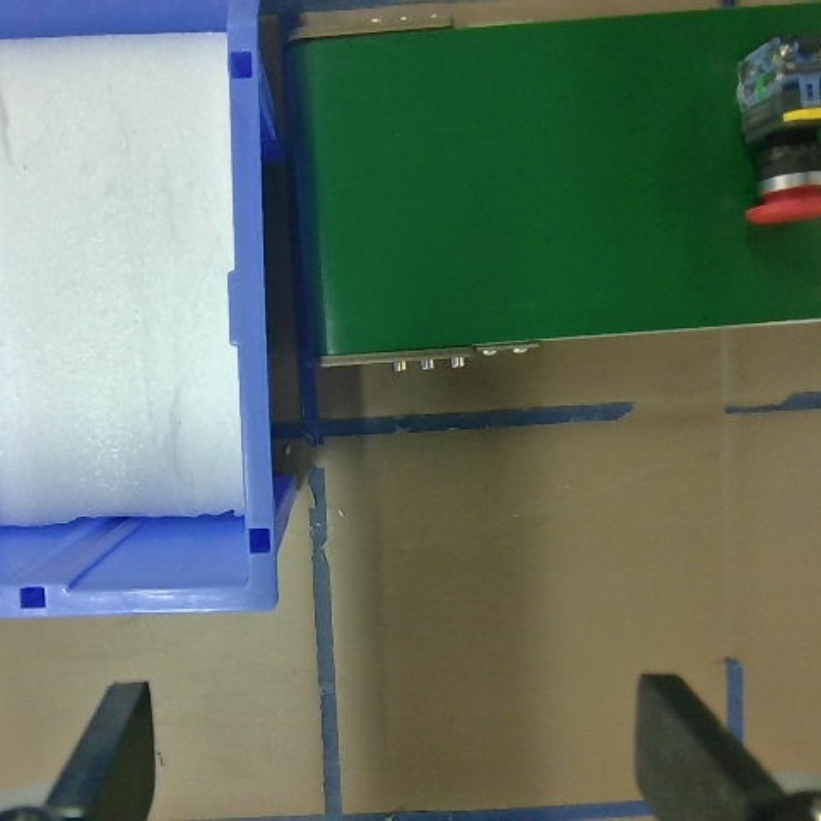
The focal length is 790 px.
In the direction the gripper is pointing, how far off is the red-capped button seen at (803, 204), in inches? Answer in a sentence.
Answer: The forward offset of the red-capped button seen at (803, 204) from the gripper's fingertips along the gripper's pointing direction is 8.5 inches.
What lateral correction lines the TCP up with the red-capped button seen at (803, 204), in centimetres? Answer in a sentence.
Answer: The left-right offset of the red-capped button seen at (803, 204) with respect to the end effector is 20.7 centimetres to the right.
